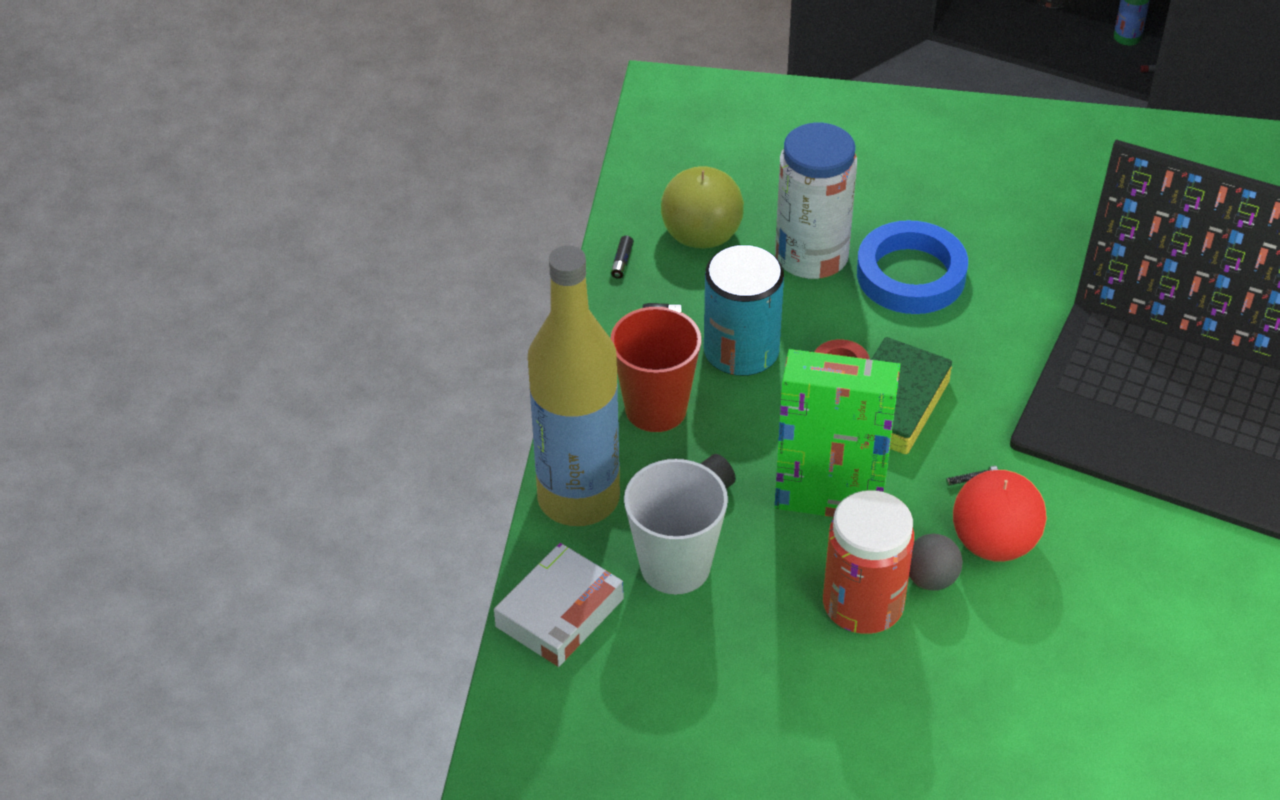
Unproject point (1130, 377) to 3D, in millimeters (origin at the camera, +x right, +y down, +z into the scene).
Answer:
(469, -21, 1974)

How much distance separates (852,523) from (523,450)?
1244mm

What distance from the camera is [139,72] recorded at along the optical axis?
11.441 feet

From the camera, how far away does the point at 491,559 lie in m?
2.79

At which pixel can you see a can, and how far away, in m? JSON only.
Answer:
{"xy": [743, 310], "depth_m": 1.925}

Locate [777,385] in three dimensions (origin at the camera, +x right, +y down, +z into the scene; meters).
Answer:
(0.132, -0.014, 1.988)

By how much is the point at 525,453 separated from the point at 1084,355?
1100 millimetres

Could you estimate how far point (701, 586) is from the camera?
1828mm

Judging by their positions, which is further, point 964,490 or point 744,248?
point 744,248

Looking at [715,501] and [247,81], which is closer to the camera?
[715,501]

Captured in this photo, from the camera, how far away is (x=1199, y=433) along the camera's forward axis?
192.6cm

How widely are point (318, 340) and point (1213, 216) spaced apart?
152.6cm

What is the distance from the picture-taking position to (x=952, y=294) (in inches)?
80.72

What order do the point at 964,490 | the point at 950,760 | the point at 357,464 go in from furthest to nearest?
the point at 357,464
the point at 964,490
the point at 950,760

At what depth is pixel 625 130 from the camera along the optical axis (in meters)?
2.24

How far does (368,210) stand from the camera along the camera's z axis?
3.25 m

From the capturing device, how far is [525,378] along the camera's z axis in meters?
3.01

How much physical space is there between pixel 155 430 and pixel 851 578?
149.7cm
